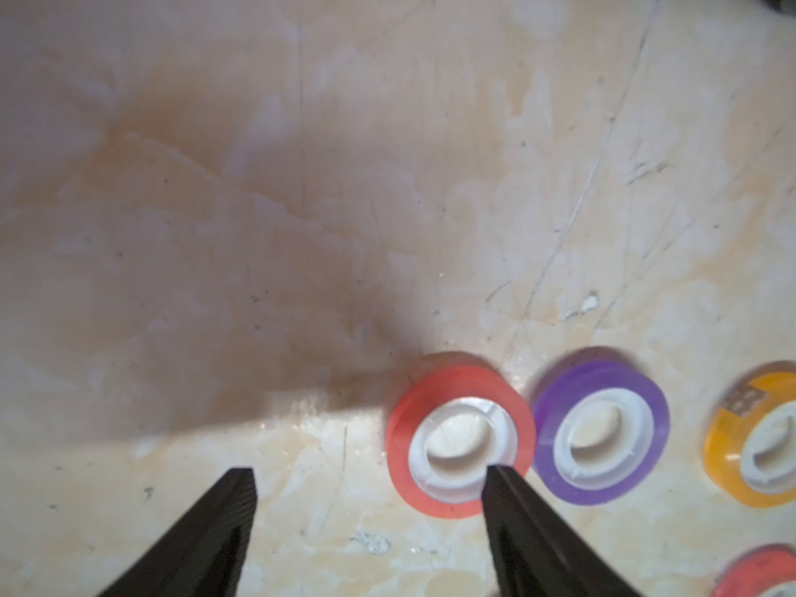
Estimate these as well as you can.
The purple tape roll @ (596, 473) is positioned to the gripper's right.
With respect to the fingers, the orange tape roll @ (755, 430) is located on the right.
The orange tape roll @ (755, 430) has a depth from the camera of 13cm.
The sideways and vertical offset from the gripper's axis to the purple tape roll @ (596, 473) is 9cm right and 3cm down.
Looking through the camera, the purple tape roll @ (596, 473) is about 13cm away.
